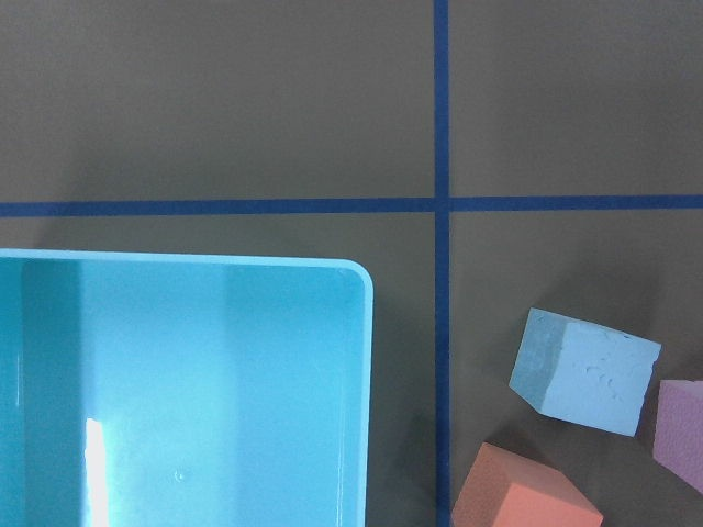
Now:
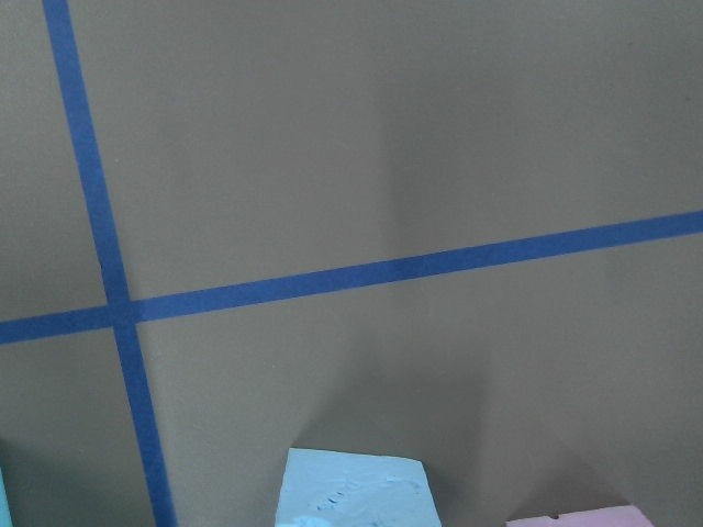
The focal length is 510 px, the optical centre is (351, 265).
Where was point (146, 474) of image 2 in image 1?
[436, 312]
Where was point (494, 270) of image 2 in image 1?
[676, 211]
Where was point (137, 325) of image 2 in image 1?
[450, 213]
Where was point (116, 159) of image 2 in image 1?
[458, 108]
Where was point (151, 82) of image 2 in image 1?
[488, 64]
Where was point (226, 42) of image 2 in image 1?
[537, 47]
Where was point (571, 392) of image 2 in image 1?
out of view
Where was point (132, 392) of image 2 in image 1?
[438, 256]
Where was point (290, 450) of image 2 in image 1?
[531, 309]
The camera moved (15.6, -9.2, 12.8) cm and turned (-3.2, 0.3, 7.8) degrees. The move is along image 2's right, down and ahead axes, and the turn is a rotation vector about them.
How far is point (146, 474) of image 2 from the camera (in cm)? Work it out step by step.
Match in image 1: (436, 312)
Lens distortion: small
Corrected for the turn = (436, 312) rotated by (3.2, -0.3, -7.8) degrees = (437, 272)
Parallax in x = 437 - 146 = 291 px
Pixels from centre = 437 - 351 = 86 px
Depth = (focal length * move right - pixels from centre * move ahead) / parallax = (510 * 15.6 - 86 * 12.8) / 291 = (7956 - 1100.8) / 291 = 6855.2 / 291 = 23.6 cm
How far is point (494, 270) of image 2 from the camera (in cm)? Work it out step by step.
Match in image 1: (676, 211)
Lens distortion: small
Corrected for the turn = (676, 211) rotated by (3.2, -0.3, -7.8) degrees = (663, 138)
Parallax in x = 663 - 494 = 169 px
Pixels from centre = 663 - 351 = 312 px
Depth = (focal length * move right - pixels from centre * move ahead) / parallax = (510 * 15.6 - 312 * 12.8) / 169 = (7956 - 3993.6) / 169 = 3962.4 / 169 = 23.4 cm
